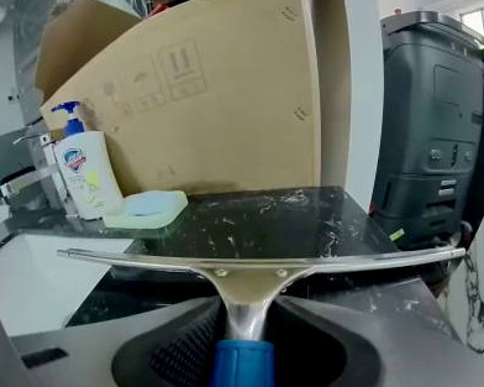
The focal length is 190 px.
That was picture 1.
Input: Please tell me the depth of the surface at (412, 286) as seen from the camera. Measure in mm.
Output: 109 mm
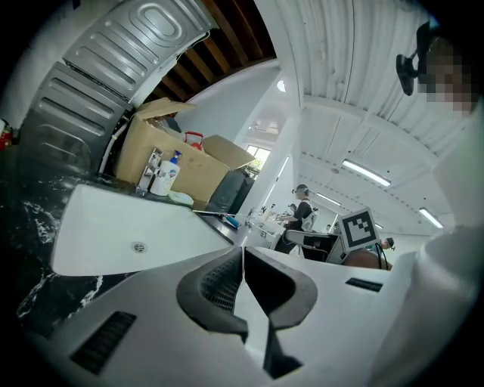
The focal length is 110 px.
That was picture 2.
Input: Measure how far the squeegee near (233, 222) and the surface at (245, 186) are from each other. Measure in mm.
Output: 1420 mm
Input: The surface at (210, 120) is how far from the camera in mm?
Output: 1306 mm
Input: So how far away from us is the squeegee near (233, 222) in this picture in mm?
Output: 598 mm
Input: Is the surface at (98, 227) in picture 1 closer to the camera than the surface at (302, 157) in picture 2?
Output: yes
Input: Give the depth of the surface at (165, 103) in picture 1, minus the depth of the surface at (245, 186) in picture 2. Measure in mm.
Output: -1741 mm
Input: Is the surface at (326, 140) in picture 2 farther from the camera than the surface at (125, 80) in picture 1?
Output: yes
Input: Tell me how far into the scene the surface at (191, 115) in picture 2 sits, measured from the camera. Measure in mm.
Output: 1570 mm
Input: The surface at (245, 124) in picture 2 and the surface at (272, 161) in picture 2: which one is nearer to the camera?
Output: the surface at (245, 124) in picture 2
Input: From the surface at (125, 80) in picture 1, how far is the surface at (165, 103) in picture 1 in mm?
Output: 73 mm
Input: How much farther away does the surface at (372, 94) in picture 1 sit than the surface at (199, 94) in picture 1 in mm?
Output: 158 mm
